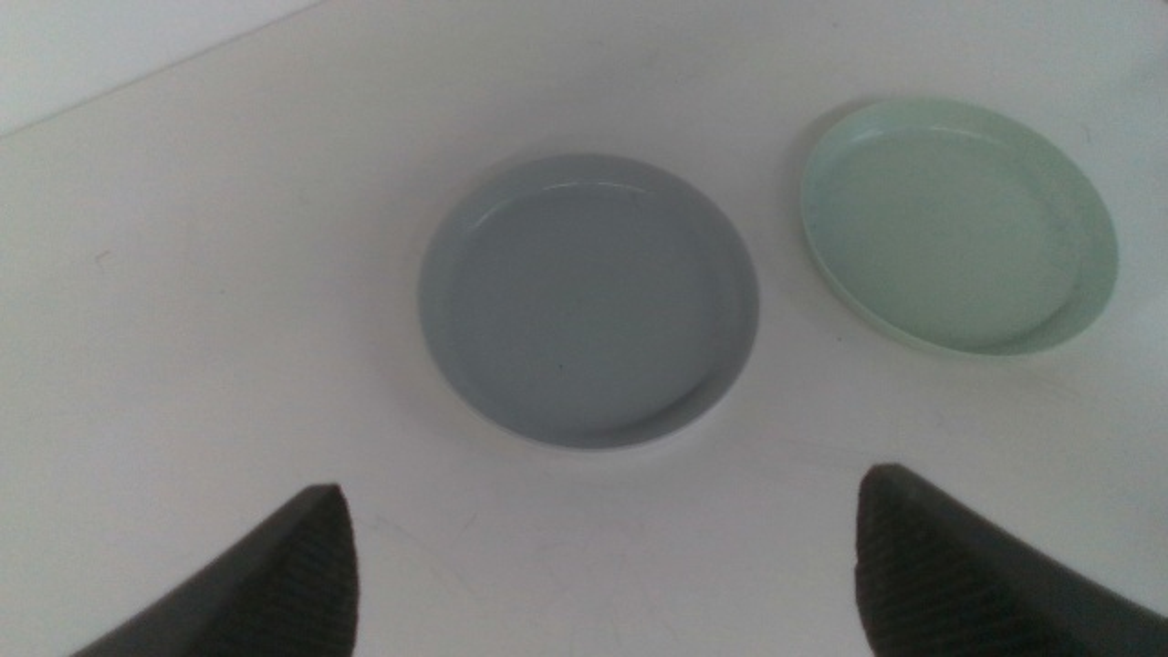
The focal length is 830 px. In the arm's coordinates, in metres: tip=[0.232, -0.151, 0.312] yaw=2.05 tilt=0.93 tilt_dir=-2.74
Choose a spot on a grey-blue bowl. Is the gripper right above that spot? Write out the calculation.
Grey-blue bowl: at (588, 300)
Where the gripper would land: below the image
Offset right in the image ≈ 0.026 m
Offset up in the image ≈ 0.240 m
Image right, in the arm's axes = (cos(yaw), sin(yaw)) = (cos(2.05), sin(2.05)) = (-0.461, 0.887)
Image up, in the arm's axes = (-sin(yaw), cos(yaw)) = (-0.887, -0.461)
Move = offset right × image right + offset up × image up = 0.026 × (-0.461, 0.887) + 0.240 × (-0.887, -0.461) = (-0.225, -0.088) m
Goal = tip + move = (0.232, -0.151) + (-0.225, -0.088) = (0.007, -0.239) m
Length of the move = √((-0.225)² + (-0.088)²) = 0.242 m
Lined up (within 0.02 m)? 0.242 ≥ 0.02, so no
